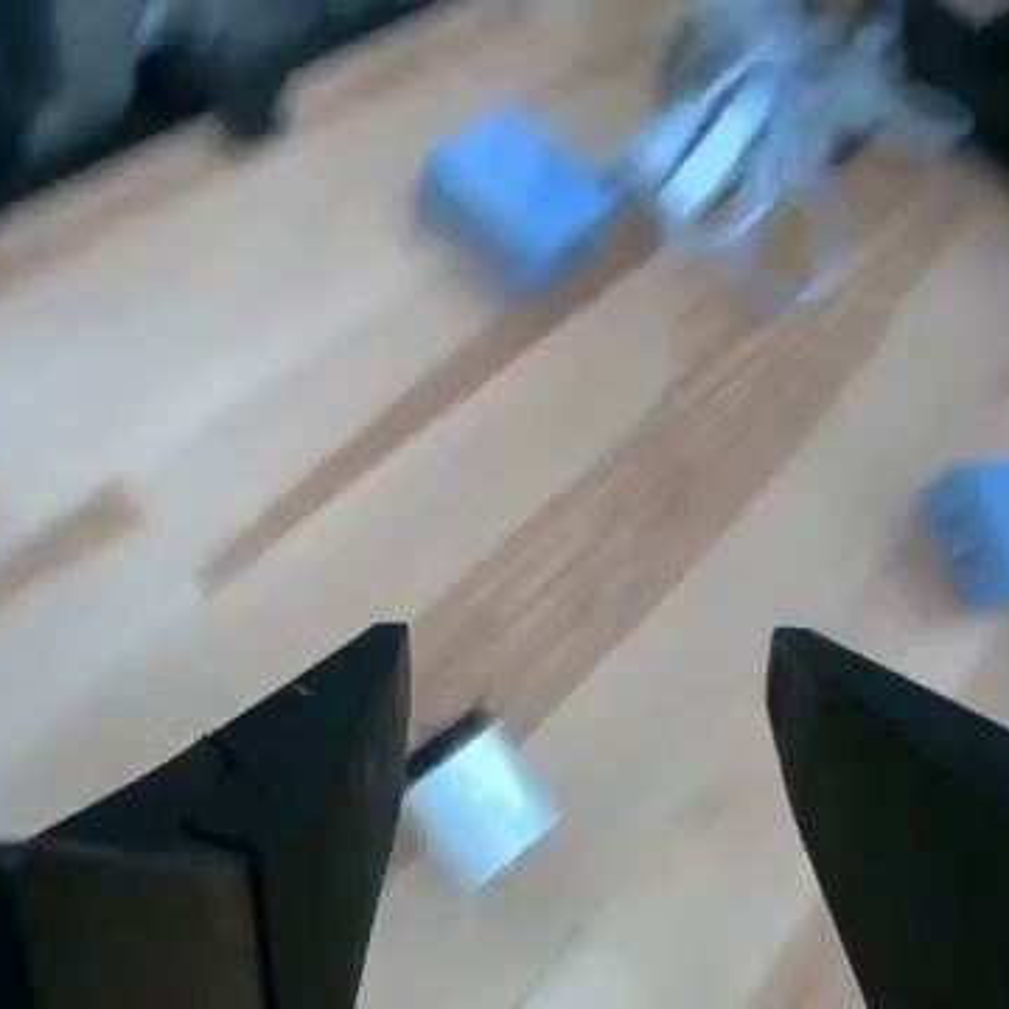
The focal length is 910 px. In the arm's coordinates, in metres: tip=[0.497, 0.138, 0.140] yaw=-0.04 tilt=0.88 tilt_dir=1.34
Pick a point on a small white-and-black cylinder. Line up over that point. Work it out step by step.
Small white-and-black cylinder: at (480, 802)
Going straight down, the gripper lands at: (433, 829)
Offset right in the picture ≈ 0.011 m
Offset up in the picture ≈ 0.006 m
Picture right, in the arm's axes = (cos(yaw), sin(yaw)) = (cos(-0.04), sin(-0.04)) = (0.999, -0.040)
Picture up, in the arm's axes = (-sin(yaw), cos(yaw)) = (0.040, 0.999)
Move = offset right · picture right + offset up · picture up = 0.011 · (0.999, -0.040) + 0.006 · (0.040, 0.999) = (0.011, 0.006) m
Target = tip + move = (0.497, 0.138) + (0.011, 0.006) = (0.508, 0.144) m
Distance to move = √(0.011² + 0.006²) = 0.013 m
Already lined up (within 0.02 m)? 0.013 < 0.02, so yes
